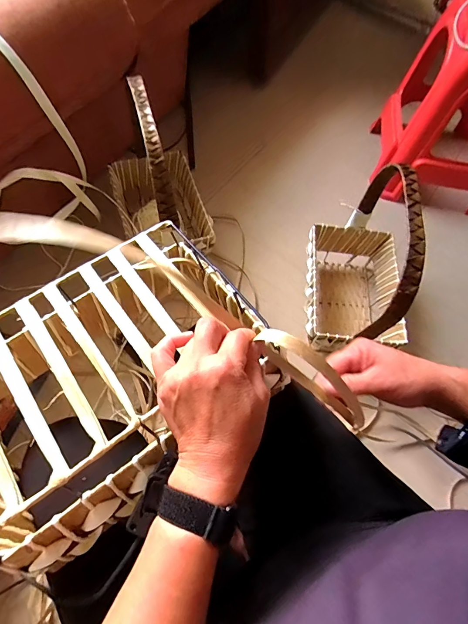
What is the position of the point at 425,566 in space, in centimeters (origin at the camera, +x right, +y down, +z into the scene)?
(11.9, 15.8, 21.6)

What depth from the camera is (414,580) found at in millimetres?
208

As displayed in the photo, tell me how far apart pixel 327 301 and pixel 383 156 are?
23.51 inches

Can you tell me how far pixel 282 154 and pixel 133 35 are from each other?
38.50 inches

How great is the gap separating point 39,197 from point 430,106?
3.621 feet

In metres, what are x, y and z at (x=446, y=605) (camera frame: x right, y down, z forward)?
(0.120, 0.166, 0.197)

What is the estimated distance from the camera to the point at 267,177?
1656 mm

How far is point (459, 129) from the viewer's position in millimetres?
1506

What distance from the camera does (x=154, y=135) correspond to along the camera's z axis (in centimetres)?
71.8

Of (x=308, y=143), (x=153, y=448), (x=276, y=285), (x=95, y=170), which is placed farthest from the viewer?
(x=308, y=143)

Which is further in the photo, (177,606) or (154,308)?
(154,308)

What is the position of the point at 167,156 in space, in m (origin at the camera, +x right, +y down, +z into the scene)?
(-0.210, -0.489, 1.096)

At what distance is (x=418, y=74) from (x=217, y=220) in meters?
0.876

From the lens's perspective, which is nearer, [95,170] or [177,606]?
[177,606]

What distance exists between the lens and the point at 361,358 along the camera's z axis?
0.378 meters

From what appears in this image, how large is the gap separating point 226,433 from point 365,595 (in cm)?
12.7

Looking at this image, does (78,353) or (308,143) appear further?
(308,143)

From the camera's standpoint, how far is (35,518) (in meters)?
0.384

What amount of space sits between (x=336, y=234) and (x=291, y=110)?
1.006 m

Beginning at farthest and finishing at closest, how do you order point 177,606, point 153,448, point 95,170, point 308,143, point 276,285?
point 308,143 → point 95,170 → point 276,285 → point 153,448 → point 177,606

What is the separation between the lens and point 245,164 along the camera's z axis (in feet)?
5.778

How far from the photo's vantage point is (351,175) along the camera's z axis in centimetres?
141.8

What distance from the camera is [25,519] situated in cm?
37.5
